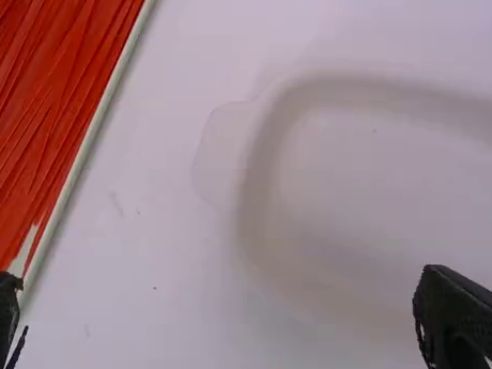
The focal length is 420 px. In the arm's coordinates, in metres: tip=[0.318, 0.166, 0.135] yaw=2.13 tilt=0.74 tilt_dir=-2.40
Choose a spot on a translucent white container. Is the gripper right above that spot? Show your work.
Translucent white container: pixel (375, 187)
Going straight down, the gripper lands at: (267, 269)
Gap right in the image: about 0.068 m
Gap up in the image: about 0.047 m
Image right, in the arm's axes = (cos(yaw), sin(yaw)) = (cos(2.13), sin(2.13)) = (-0.531, 0.848)
Image up, in the arm's axes = (-sin(yaw), cos(yaw)) = (-0.848, -0.531)
Move = gap right * image right + gap up * image up = 0.068 * (-0.531, 0.848) + 0.047 * (-0.848, -0.531) = (-0.076, 0.033) m
Target = tip + move = (0.318, 0.166) + (-0.076, 0.033) = (0.242, 0.199) m
Length of the move = sqrt((-0.076)^2 + 0.033^2) = 0.083 m
Lined up (within 0.02 m)? 0.083 >= 0.02, so no
